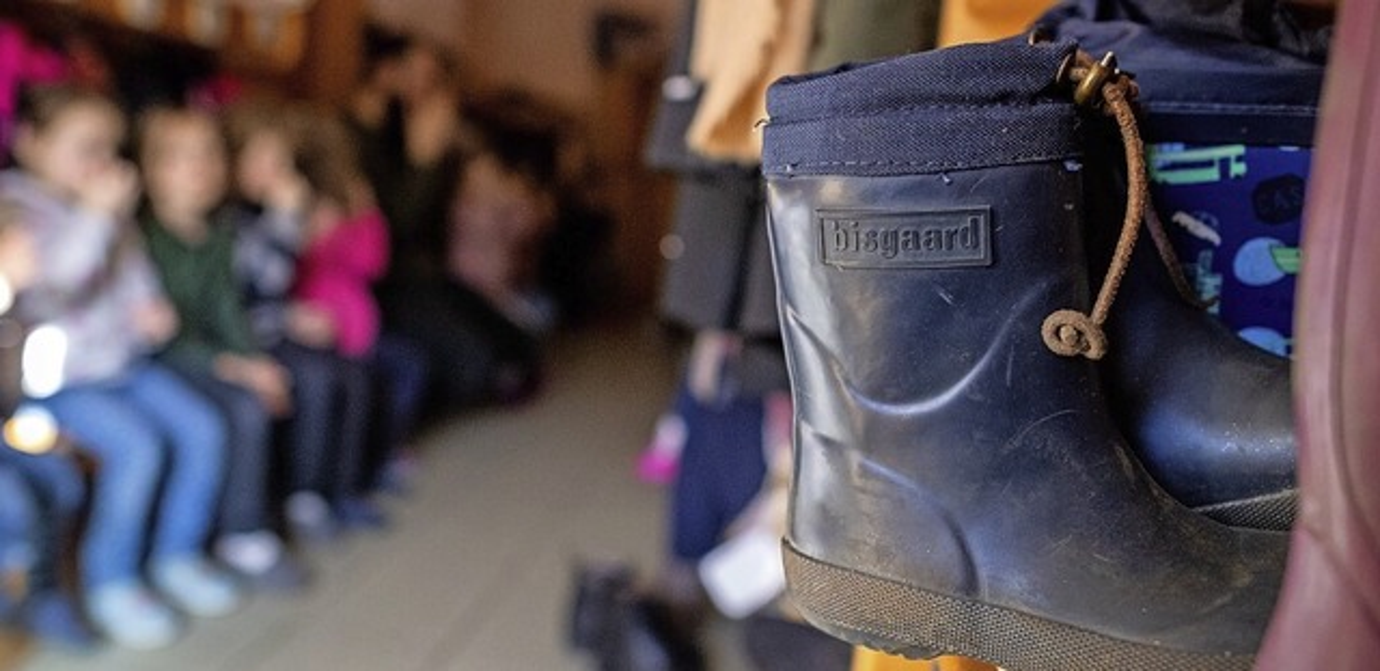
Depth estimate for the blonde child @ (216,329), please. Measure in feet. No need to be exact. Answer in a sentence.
The depth is 9 ft.

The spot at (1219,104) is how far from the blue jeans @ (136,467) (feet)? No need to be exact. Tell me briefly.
6 ft

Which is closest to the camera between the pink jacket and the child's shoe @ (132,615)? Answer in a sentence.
The child's shoe is closer to the camera.

